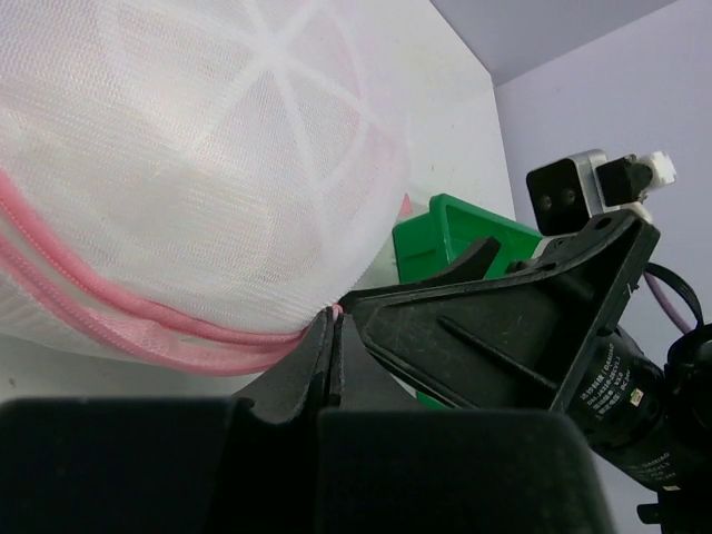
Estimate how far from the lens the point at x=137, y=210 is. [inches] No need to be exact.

Around 4 in.

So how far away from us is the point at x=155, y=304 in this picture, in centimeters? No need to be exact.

Estimated at 12 cm.

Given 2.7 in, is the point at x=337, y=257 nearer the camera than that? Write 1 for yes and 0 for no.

0

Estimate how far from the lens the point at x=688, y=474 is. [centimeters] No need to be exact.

It's 21 cm away.

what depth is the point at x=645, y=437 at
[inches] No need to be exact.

Somewhere near 8 in.

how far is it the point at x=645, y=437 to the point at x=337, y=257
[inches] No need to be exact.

The distance is about 7 in.

